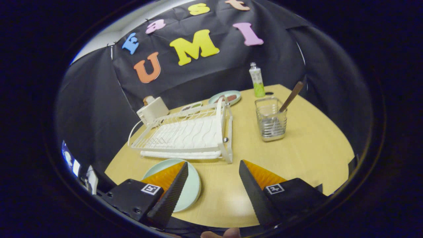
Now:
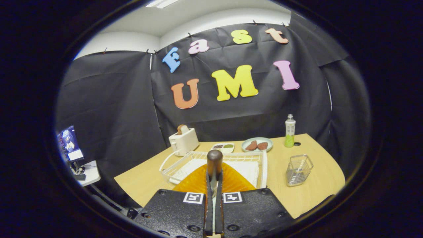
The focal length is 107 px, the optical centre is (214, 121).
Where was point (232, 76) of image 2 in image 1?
[190, 41]
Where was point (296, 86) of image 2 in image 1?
[260, 41]
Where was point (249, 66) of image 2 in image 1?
[207, 30]
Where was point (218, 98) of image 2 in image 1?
[180, 63]
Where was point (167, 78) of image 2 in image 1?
[128, 61]
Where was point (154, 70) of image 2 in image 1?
[116, 58]
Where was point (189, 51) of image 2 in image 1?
[147, 32]
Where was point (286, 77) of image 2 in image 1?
[247, 35]
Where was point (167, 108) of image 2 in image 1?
[134, 87]
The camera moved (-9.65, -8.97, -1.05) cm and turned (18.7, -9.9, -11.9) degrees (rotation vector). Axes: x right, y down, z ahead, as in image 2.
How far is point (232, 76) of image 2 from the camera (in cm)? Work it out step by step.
Same point in image 1: (190, 41)
Lens distortion: too large to triangulate
Estimated depth ≈ 84.1 cm
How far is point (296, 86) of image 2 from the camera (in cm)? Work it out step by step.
Same point in image 1: (260, 41)
Lens distortion: too large to triangulate
Estimated depth ≈ 66.7 cm
